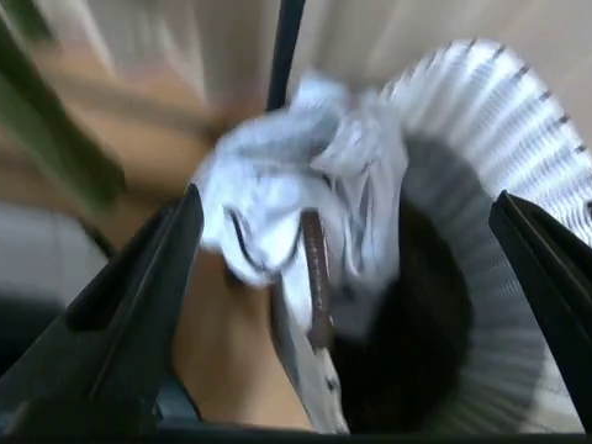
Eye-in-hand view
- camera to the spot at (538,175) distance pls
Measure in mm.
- roughly 453 mm
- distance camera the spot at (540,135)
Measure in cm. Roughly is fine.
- roughly 43 cm
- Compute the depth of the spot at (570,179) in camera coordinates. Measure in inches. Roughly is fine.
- roughly 16 in
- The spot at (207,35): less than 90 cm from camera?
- yes
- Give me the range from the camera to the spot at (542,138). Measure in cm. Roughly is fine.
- roughly 43 cm
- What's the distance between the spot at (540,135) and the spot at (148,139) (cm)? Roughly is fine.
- roughly 64 cm
